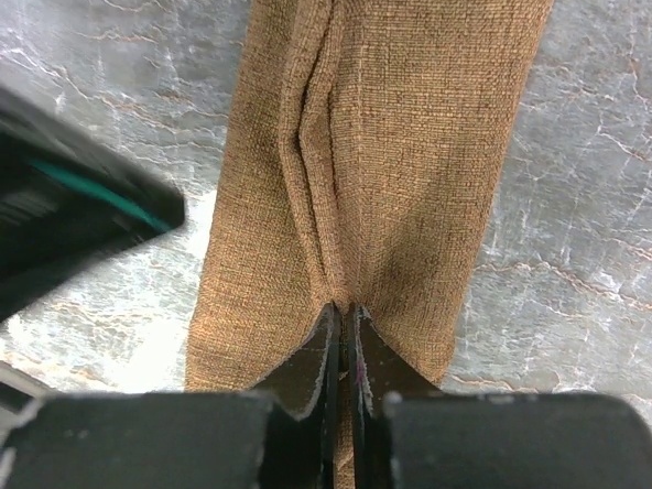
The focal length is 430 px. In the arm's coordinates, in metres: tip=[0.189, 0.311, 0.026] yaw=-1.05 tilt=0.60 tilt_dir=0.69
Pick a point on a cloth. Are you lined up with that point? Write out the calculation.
Cloth: at (376, 101)
Going straight down, the gripper lands at: (344, 314)
Gap right in the image ≈ 0.010 m
Gap up in the image ≈ 0.069 m
Image right, in the arm's axes = (cos(yaw), sin(yaw)) = (cos(-1.05), sin(-1.05)) = (0.498, -0.867)
Image up, in the arm's axes = (-sin(yaw), cos(yaw)) = (0.867, 0.498)
Move = gap right × image right + gap up × image up = 0.010 × (0.498, -0.867) + 0.069 × (0.867, 0.498) = (0.065, 0.026) m
New position = tip + move = (0.189, 0.311) + (0.065, 0.026) = (0.254, 0.337) m
Length of the move = √(0.065² + 0.026²) = 0.070 m
Lined up (within 0.02 m)? 0.070 ≥ 0.02, so no
